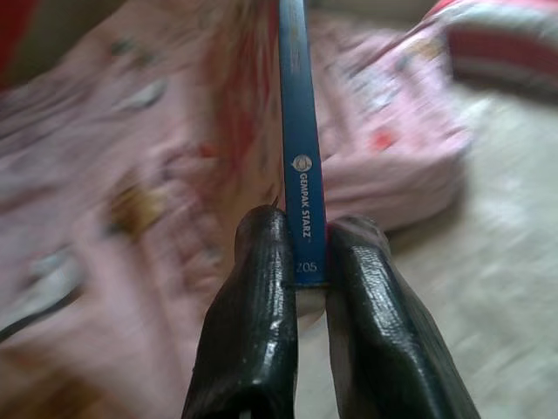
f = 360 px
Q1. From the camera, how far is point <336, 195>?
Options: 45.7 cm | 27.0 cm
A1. 45.7 cm

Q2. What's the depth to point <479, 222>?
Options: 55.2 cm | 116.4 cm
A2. 55.2 cm

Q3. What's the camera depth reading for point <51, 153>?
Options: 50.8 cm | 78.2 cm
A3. 50.8 cm

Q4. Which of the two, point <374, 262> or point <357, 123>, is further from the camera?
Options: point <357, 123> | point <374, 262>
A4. point <357, 123>

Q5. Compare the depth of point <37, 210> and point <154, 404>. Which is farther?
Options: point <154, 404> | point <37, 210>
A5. point <37, 210>

